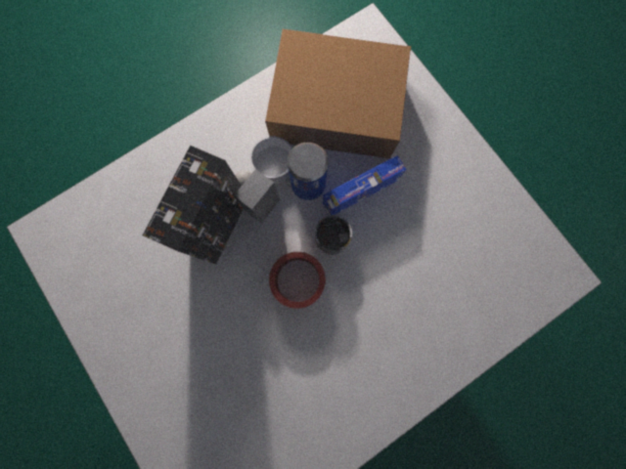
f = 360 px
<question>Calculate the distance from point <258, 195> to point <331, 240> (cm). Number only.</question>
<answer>17</answer>
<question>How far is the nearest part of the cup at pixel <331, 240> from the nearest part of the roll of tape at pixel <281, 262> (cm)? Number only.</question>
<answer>2</answer>
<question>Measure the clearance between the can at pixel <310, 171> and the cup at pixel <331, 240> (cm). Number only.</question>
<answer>5</answer>
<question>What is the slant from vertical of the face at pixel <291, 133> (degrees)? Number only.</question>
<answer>0</answer>
